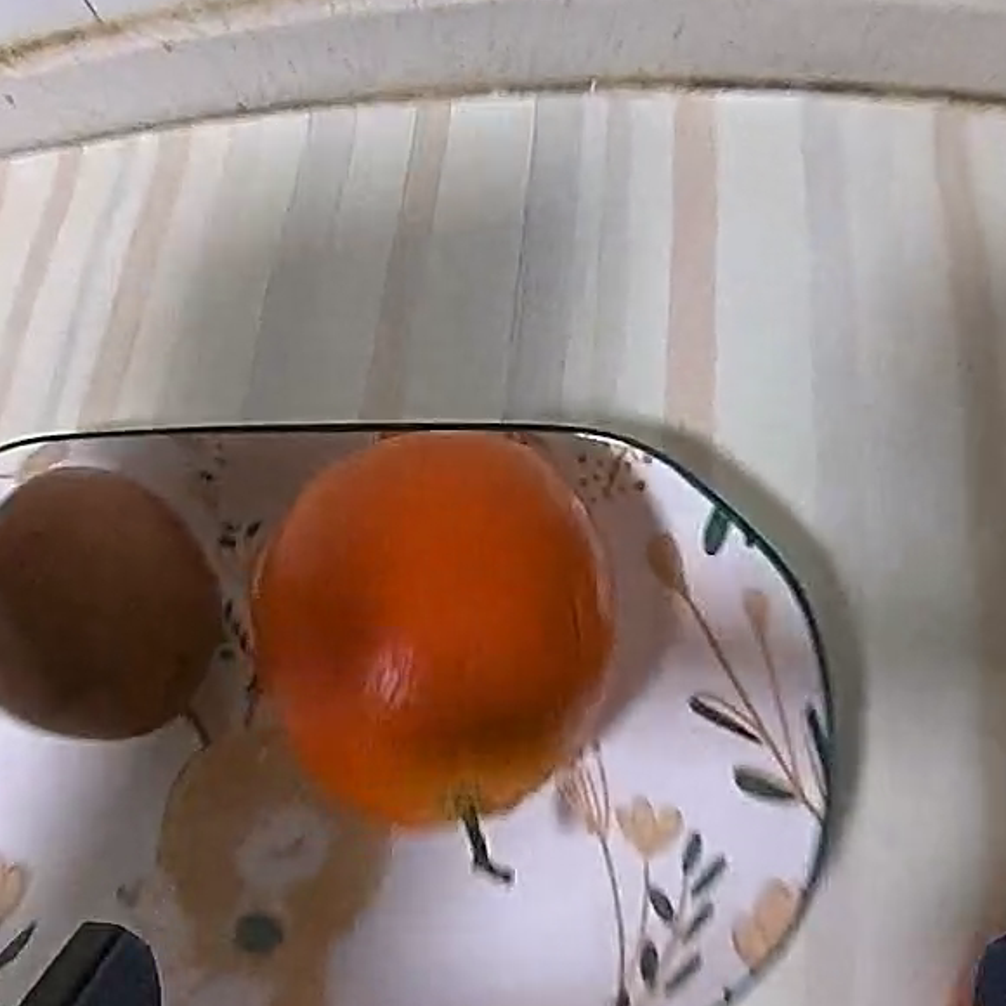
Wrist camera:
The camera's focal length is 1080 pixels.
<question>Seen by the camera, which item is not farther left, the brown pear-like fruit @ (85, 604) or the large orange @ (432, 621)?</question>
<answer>The large orange</answer>
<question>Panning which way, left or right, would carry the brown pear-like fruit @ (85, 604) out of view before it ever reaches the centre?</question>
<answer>Right</answer>
